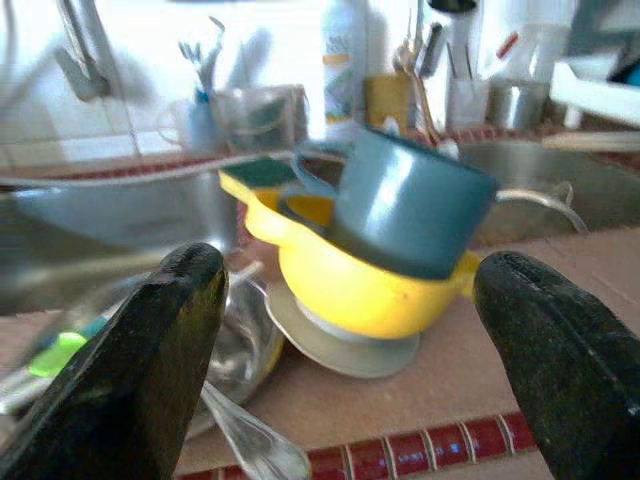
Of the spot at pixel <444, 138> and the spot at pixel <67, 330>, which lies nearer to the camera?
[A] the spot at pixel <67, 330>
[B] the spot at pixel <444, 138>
[A]
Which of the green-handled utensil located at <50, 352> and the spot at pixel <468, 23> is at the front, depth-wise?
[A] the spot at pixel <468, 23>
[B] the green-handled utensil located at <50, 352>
[B]
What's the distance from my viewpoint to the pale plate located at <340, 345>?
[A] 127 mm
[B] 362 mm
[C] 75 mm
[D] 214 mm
[D]
